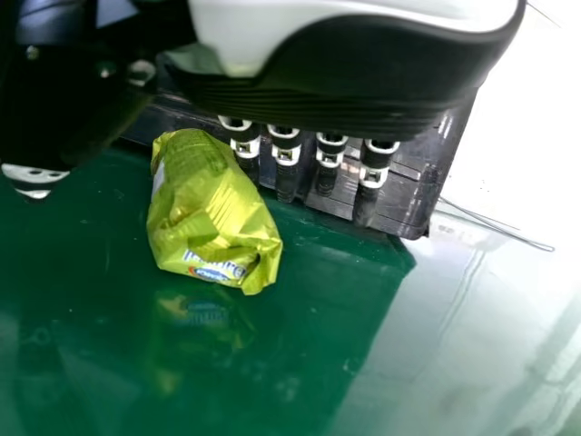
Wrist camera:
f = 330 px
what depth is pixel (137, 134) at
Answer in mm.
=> It's roughly 273 millimetres from the lens.
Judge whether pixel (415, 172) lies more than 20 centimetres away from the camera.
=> yes
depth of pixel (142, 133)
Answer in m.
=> Looks like 0.272 metres.
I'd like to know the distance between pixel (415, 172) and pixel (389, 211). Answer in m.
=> My estimate is 0.038 metres.
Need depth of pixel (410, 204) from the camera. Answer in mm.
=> 262 millimetres from the camera.
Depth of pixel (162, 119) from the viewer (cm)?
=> Maybe 26.7 centimetres.
